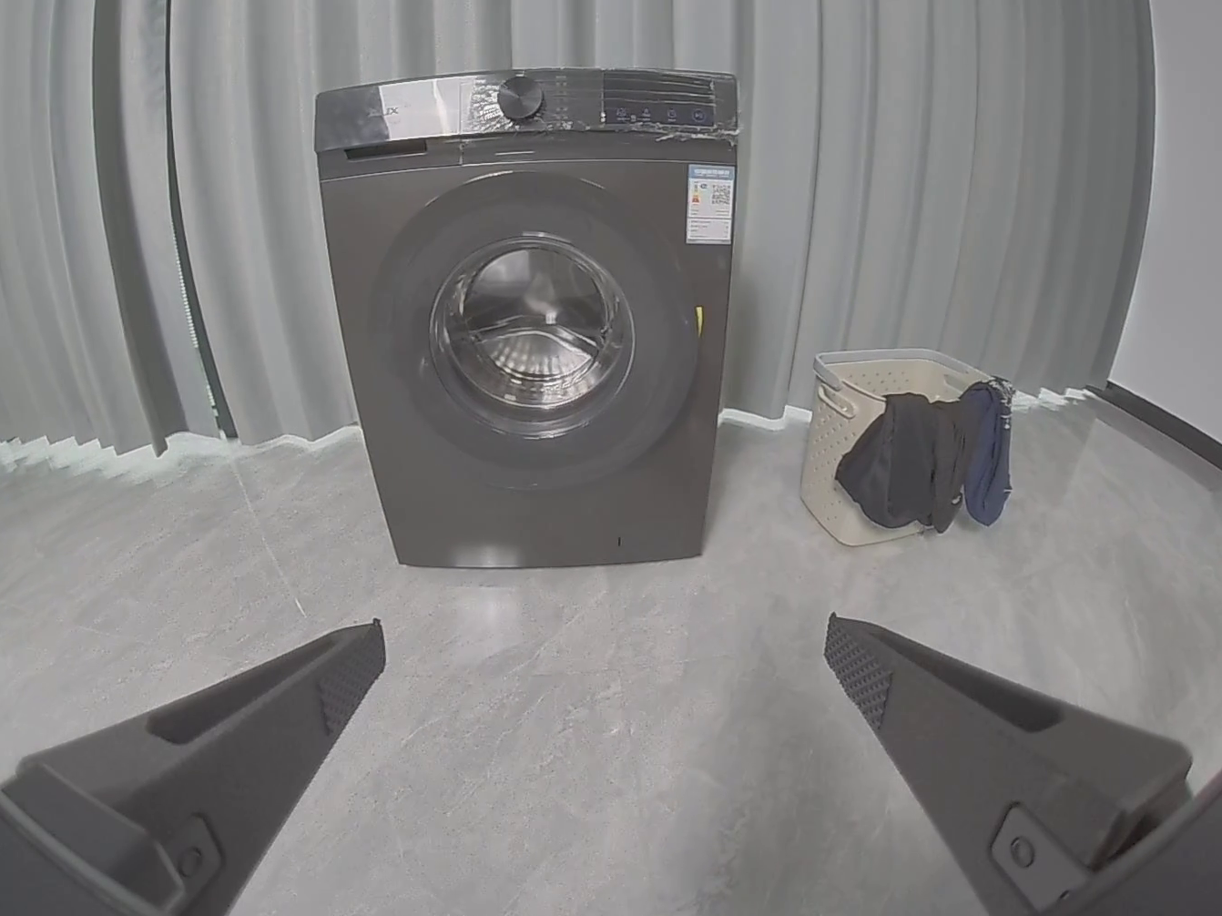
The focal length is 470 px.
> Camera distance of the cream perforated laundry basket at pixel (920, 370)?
The cream perforated laundry basket at pixel (920, 370) sits about 100.8cm away.
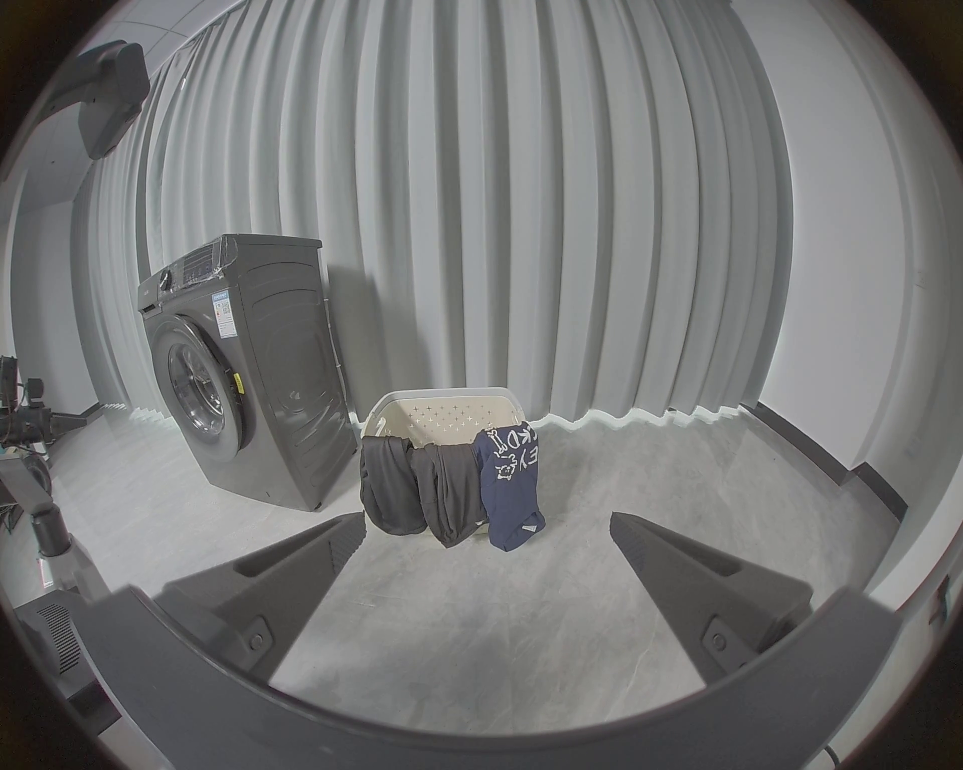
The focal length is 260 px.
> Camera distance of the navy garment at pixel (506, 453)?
The navy garment at pixel (506, 453) sits about 50.6cm away.
